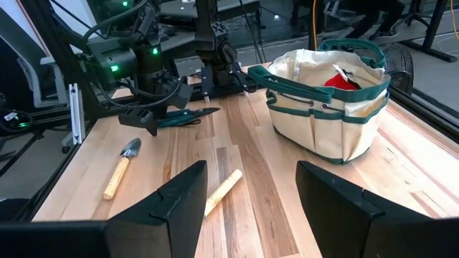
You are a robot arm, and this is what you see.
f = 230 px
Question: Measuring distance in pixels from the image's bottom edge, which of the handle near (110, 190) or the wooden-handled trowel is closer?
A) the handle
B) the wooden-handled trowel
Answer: A

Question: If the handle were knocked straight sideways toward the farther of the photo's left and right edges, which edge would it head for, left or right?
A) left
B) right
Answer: B

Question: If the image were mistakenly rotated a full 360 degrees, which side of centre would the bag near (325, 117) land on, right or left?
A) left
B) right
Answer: B

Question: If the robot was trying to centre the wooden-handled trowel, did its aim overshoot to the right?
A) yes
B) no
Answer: A

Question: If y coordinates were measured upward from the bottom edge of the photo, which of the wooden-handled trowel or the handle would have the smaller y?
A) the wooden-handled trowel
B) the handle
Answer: B

